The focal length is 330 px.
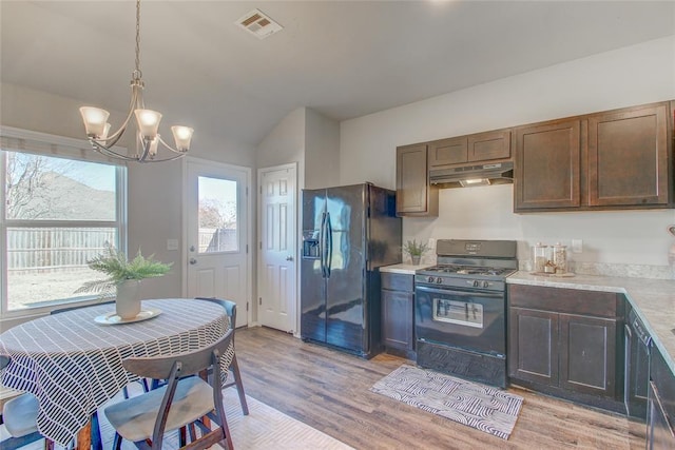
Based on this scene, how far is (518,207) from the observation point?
2928 millimetres

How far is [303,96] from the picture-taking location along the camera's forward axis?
3.75 metres

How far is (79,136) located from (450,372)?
4028 millimetres

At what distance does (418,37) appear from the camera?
8.72 ft

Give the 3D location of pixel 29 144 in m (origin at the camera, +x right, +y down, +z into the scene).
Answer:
(-2.55, -0.66, 2.69)

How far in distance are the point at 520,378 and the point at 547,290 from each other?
758 mm

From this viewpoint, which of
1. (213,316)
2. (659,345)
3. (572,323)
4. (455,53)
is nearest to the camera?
(659,345)

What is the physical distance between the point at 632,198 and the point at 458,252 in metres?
1.46

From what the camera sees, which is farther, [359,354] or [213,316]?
[359,354]

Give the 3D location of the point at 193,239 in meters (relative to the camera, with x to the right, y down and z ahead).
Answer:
(-1.71, 0.17, 3.86)

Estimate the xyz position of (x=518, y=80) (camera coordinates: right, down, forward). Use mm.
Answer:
(1782, -1424, 3213)

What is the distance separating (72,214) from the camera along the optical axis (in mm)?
2988

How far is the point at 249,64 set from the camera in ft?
10.3

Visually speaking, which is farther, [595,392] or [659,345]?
[595,392]

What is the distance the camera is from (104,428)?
219 cm

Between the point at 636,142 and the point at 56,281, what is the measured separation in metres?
4.89

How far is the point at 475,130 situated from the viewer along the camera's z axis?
3461 mm

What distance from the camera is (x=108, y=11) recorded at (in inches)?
93.4

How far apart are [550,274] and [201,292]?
366 cm

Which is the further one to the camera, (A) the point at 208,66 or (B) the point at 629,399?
(A) the point at 208,66

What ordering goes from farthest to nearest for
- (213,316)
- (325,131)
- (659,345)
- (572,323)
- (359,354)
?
1. (325,131)
2. (359,354)
3. (572,323)
4. (213,316)
5. (659,345)

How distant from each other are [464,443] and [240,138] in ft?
13.0

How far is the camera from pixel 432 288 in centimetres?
303
